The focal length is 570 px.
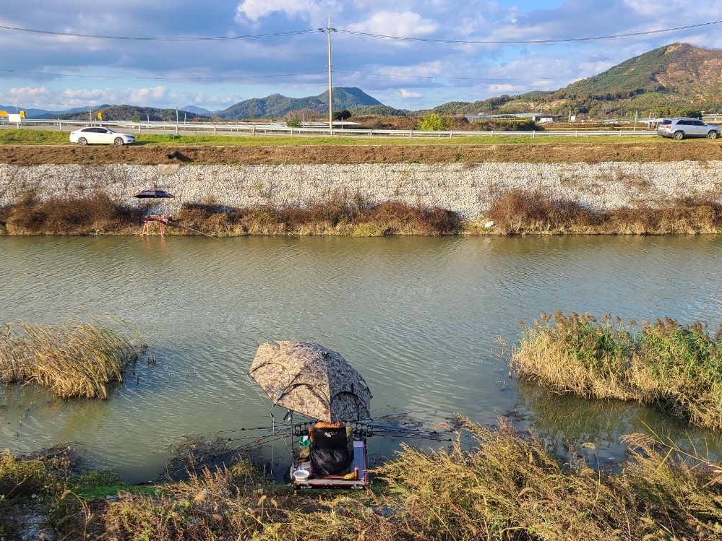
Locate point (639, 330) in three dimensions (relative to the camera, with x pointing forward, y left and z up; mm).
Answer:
(17816, -8640, -1875)

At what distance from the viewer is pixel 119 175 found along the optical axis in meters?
39.0

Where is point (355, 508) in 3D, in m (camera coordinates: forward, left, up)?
(7.47, 0.07, -3.20)

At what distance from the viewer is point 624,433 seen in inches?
497

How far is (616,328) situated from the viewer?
58.5 ft

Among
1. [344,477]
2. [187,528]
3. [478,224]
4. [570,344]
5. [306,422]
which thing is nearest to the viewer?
[187,528]

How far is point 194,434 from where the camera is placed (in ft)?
39.1

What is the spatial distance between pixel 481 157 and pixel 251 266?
2470 cm

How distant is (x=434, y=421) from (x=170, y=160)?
115 ft

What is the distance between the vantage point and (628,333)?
14954mm

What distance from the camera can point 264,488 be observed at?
9158mm

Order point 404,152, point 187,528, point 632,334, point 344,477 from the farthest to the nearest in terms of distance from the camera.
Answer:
1. point 404,152
2. point 632,334
3. point 344,477
4. point 187,528

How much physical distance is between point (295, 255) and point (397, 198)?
1123cm

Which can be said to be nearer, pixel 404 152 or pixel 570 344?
pixel 570 344

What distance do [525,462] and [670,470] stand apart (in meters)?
1.85

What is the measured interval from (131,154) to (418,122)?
33.4 m

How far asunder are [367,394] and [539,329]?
6.77 m

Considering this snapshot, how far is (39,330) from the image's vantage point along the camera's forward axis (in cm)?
1410

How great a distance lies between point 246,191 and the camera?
126 feet

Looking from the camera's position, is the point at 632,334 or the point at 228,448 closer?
the point at 228,448

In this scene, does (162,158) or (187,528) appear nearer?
(187,528)

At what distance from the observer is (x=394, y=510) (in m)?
7.39

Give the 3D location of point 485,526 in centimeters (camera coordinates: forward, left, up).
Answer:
(653, -144, -298)
